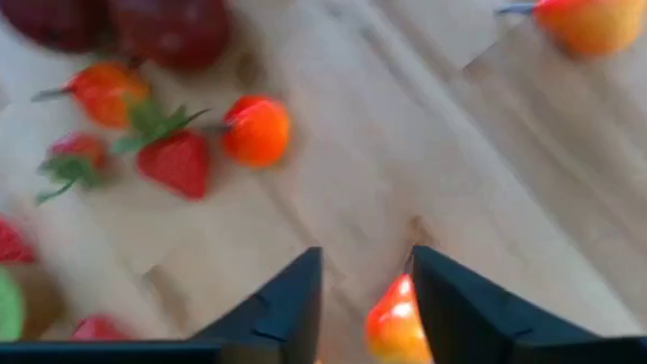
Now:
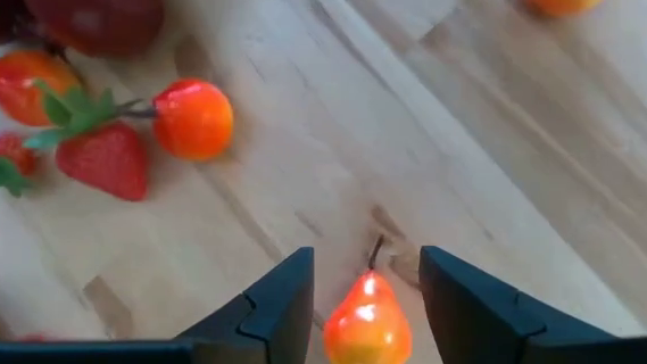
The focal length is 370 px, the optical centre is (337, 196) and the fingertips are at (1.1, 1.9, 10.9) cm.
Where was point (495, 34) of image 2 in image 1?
[529, 69]
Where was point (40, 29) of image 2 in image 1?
[127, 46]
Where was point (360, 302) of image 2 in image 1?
[395, 300]
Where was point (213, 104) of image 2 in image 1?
[274, 119]
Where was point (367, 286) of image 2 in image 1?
[402, 287]
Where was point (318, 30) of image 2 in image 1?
[369, 55]
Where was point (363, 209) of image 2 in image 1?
[401, 216]
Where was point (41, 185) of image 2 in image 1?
[110, 182]
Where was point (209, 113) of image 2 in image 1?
[270, 127]
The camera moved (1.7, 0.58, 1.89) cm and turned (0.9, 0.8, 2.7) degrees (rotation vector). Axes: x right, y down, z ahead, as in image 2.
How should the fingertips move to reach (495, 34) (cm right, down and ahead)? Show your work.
Match in image 1: (529, 69)
Lens distortion: small
With the camera's turn undone = (529, 69) rotated by (-0.9, -0.8, -2.7) degrees = (516, 68)
Parallax in y = 68 − 34 = 34 px
Pixels from centre = 68 − 196 = -128 px
Depth = (focal length × move down − pixels from centre × move ahead) / parallax = (370 × 0.58 − (-128) × 1.89) / 34 = (214.6 − (-241.92)) / 34 = 456.52 / 34 = 13.4 cm
Right of the camera = (x − centre x) × depth / focal length = (495 − 337) × 13.4 / 370 = 5.7 cm
Down from the camera = (y − centre y) × depth / focal length = (34 − 196) × 13.4 / 370 = -5.9 cm
Offset = (right, down, depth) − fingertips = (5.7, -5.9, 13.4) − (1.1, 1.9, 10.9) = (4.6, -7.8, 2.5) cm
Between the fingers? no
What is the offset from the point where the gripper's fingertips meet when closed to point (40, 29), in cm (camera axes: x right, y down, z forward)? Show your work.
Match in image 1: (127, 46)
Lens distortion: small
With the camera's turn undone = (127, 46) rotated by (-0.9, -0.8, -2.7) degrees = (115, 62)
Parallax in x = 115 − 40 = 75 px
Pixels from centre = 115 − 337 = -222 px
Depth = (focal length × move right − pixels from centre × move ahead) / parallax = (370 × 1.7 − (-222) × 1.89) / 75 = (629 − (-419.58)) / 75 = 1048.58 / 75 = 14.0 cm
Right of the camera ≈ -11.4 cm
Down from the camera ≈ -6.4 cm
Offset = (right, down, depth) − fingertips = (-11.4, -6.4, 14.0) − (1.1, 1.9, 10.9) = (-12.5, -8.3, 3.1) cm
Between the fingers? no
